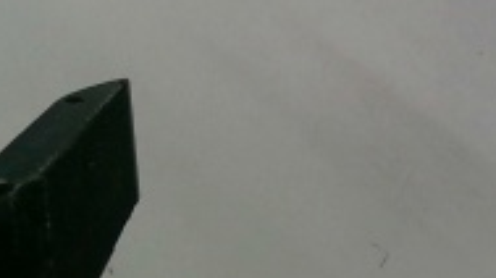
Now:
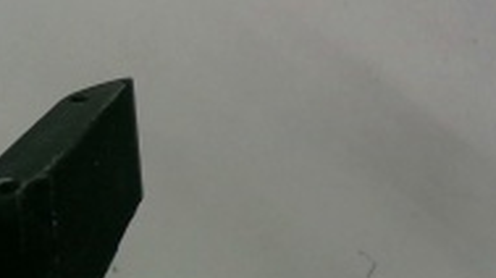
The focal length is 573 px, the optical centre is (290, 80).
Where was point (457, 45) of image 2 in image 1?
[465, 56]
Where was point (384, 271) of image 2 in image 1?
[395, 261]
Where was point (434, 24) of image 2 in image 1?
[444, 37]
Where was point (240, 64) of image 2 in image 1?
[262, 69]
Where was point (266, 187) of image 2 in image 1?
[286, 184]
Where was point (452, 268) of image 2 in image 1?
[458, 259]
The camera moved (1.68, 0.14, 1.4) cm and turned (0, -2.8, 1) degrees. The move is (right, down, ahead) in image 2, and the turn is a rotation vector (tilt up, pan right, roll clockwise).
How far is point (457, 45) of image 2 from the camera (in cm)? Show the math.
Same point in image 1: (465, 56)
Lens distortion: small
Corrected for the turn = (465, 56) rotated by (0, 2.8, -1) degrees = (496, 52)
Disparity in x = 496 - 457 = 39 px
Pixels from centre = 496 - 290 = 206 px
Depth = (focal length * move right - pixels from centre * move ahead) / disparity = (573 * 1.68 - 206 * 1.4) / 39 = (962.64 - 288.4) / 39 = 674.24 / 39 = 17.3 cm
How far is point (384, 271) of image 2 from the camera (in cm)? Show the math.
Same point in image 1: (395, 261)
Lens distortion: small
Corrected for the turn = (395, 261) rotated by (0, 2.8, -1) degrees = (427, 261)
Disparity in x = 427 - 384 = 43 px
Pixels from centre = 427 - 290 = 137 px
Depth = (focal length * move right - pixels from centre * move ahead) / disparity = (573 * 1.68 - 137 * 1.4) / 43 = (962.64 - 191.8) / 43 = 770.84 / 43 = 17.9 cm
